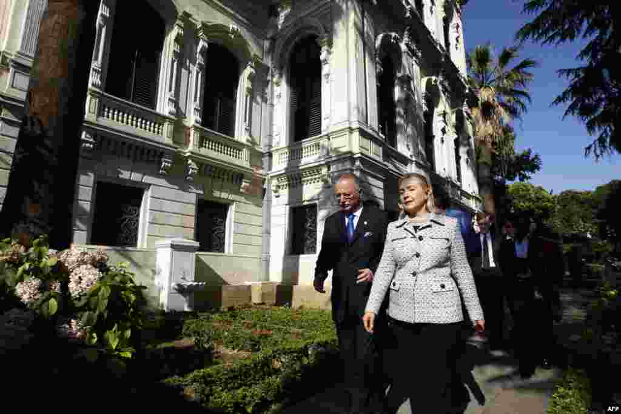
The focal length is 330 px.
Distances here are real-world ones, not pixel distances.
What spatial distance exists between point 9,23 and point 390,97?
13.0m

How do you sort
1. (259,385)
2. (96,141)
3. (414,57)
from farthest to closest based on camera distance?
1. (414,57)
2. (96,141)
3. (259,385)

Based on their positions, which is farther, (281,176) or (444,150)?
(444,150)

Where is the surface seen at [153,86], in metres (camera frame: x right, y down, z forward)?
(-5.09, -3.90, 10.66)

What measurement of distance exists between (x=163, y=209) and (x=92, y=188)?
1.95m

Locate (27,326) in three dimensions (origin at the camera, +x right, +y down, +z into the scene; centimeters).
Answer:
(-194, 82, 226)

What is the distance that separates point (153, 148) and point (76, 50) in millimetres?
5557

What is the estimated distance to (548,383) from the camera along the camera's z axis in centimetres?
404

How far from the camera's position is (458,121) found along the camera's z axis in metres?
21.5

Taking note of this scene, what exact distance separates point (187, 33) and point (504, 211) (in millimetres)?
28030

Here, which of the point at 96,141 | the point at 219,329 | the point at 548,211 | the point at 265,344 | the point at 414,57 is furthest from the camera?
the point at 548,211

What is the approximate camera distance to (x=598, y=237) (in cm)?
2581

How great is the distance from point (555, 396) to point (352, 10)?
1269 centimetres

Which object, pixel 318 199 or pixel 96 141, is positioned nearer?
pixel 96 141

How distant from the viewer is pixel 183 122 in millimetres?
11094

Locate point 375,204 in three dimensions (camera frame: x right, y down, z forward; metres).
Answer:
(0.73, -0.03, 3.69)

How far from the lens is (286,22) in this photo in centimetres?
1386

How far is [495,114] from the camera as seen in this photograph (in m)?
16.9

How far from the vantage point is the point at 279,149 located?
43.5 feet

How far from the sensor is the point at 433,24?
65.1 feet

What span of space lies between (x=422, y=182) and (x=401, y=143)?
12.5 metres

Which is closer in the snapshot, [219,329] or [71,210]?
[71,210]

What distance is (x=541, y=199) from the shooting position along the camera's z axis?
109 ft
